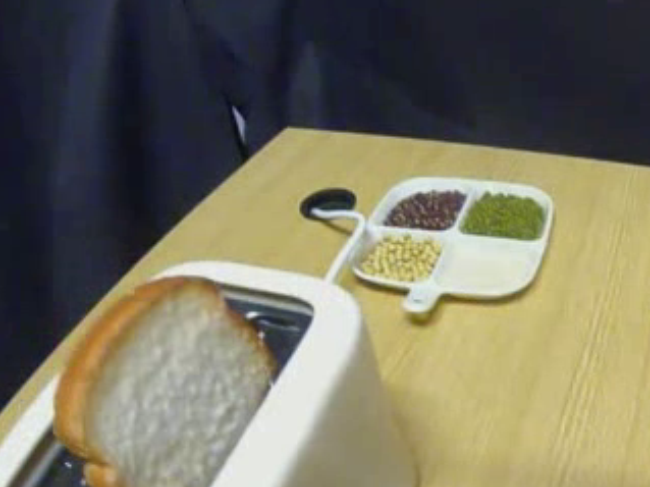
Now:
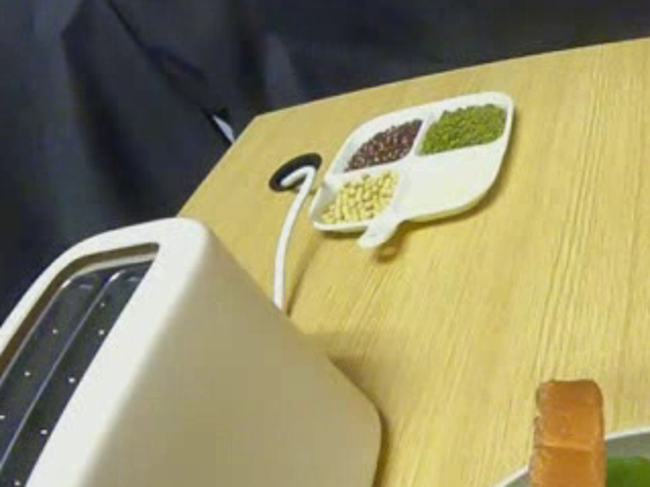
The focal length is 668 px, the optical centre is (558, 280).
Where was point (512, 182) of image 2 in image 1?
[544, 281]
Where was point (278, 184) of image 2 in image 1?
[308, 211]
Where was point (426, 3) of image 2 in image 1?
[481, 69]
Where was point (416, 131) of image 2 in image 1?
[459, 204]
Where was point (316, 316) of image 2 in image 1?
hidden
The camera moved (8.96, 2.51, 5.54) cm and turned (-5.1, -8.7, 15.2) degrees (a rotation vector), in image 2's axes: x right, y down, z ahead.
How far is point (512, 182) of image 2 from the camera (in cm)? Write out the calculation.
Same point in image 1: (544, 281)
Lens distortion: too large to triangulate
Depth ~ 45.5 cm
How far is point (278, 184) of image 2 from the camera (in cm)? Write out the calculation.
Same point in image 1: (308, 211)
Lens distortion: too large to triangulate
Depth ~ 53.4 cm
